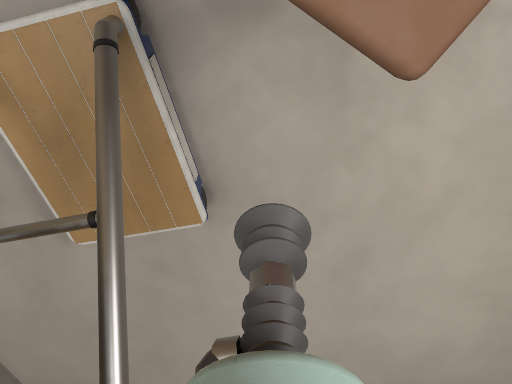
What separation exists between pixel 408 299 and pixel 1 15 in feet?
5.92

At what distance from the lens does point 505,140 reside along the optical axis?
1.25 m

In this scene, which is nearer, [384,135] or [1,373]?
[1,373]

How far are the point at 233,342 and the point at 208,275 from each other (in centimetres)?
160.8

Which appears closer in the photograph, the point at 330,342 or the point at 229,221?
the point at 229,221

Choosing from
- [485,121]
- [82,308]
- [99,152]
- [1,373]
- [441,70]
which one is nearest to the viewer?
[1,373]

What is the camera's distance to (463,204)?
140.0cm

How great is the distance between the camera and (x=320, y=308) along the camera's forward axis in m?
1.75

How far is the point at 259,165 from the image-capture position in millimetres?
1337

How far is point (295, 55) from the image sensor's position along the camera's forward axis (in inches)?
44.27

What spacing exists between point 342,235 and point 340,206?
142 millimetres

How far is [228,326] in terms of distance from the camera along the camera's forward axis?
6.050 ft

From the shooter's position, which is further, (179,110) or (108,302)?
(179,110)

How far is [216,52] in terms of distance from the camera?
1.13 m

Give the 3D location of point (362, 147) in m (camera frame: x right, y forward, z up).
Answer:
(0.356, 1.285, 0.149)

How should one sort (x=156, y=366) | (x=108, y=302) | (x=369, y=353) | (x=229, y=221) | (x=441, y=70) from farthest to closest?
(x=156, y=366) → (x=369, y=353) → (x=229, y=221) → (x=441, y=70) → (x=108, y=302)

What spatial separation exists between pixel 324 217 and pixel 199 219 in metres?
0.48

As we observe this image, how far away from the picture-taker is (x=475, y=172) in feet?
4.34

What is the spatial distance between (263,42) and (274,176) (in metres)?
0.46

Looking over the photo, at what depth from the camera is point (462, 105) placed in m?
1.19

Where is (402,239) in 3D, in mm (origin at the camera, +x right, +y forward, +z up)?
(573, 1503, -186)

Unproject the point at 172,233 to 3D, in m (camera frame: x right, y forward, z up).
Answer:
(-0.331, 1.526, -0.165)

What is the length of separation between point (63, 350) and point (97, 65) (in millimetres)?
1717
